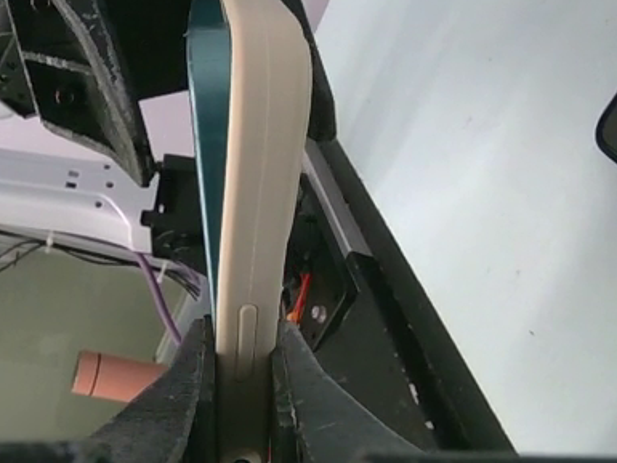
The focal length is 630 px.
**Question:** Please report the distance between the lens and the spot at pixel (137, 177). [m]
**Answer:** 0.162 m

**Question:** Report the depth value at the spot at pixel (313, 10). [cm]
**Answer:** 76.1 cm

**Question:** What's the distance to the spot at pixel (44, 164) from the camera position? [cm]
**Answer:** 47.9 cm

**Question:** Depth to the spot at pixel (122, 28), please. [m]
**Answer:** 0.212 m

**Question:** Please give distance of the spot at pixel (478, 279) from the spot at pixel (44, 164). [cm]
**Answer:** 33.5 cm

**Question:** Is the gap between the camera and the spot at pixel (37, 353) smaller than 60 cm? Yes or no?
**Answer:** no

